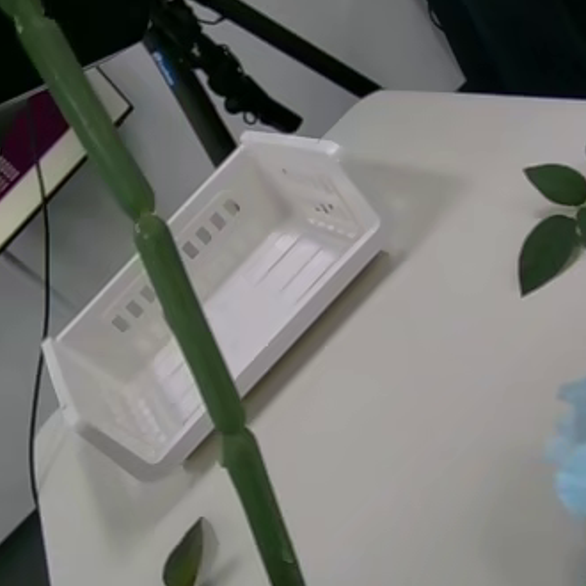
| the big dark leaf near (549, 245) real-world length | 6.1 centimeters |
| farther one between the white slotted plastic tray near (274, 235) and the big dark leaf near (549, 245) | the white slotted plastic tray |
